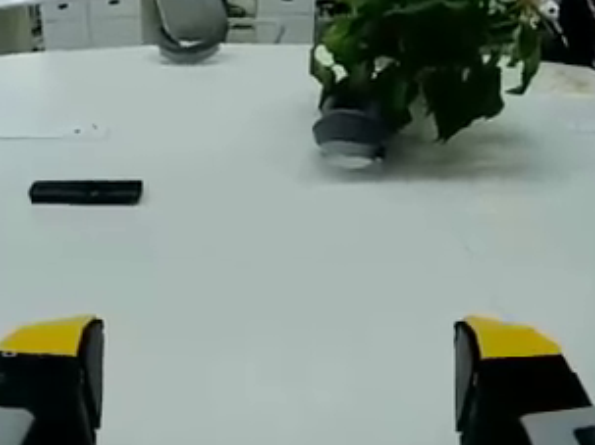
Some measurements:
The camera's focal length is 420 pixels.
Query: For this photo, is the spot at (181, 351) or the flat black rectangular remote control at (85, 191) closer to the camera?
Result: The spot at (181, 351)
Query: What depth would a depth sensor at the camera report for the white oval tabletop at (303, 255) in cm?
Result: 41.8 centimetres
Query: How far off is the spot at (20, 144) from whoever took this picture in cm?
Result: 55.3 centimetres
